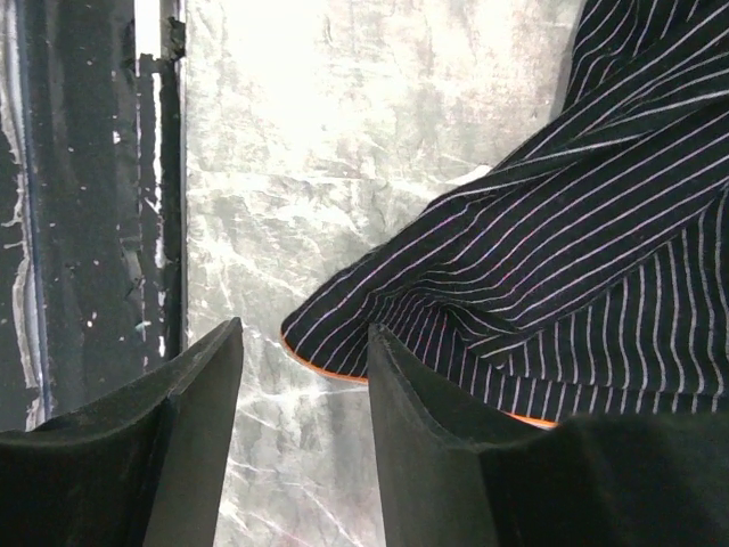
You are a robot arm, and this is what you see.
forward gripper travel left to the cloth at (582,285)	0.7 cm
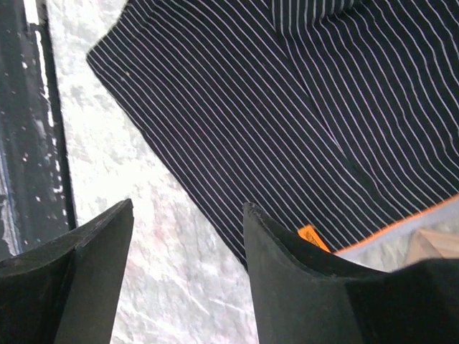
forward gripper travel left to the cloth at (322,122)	7.2 cm
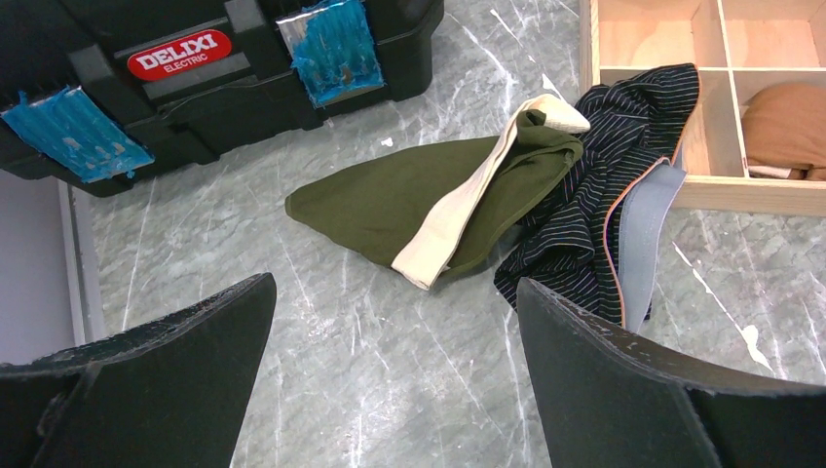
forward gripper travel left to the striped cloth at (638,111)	21.9 cm
